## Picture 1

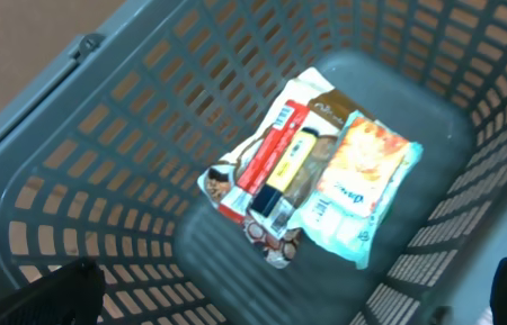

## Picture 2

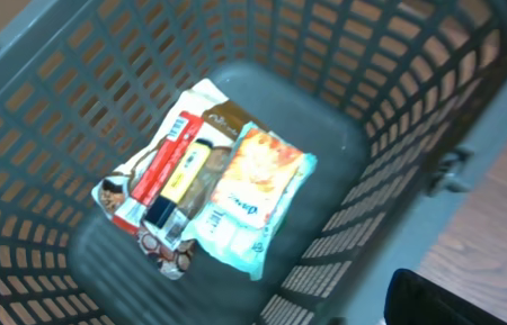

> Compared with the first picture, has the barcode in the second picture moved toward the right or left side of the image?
Left.
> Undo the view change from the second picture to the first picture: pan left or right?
Right.
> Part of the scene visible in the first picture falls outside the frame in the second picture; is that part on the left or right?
Left.
